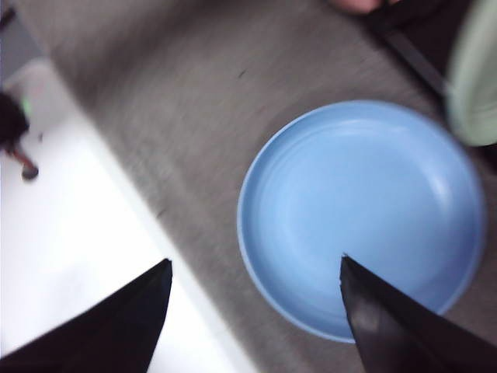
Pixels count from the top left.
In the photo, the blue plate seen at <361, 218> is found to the right of the gripper.
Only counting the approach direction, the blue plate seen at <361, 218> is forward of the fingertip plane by 7.0 inches.
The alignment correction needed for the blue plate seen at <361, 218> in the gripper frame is 3.7 inches right and 2.7 inches down.
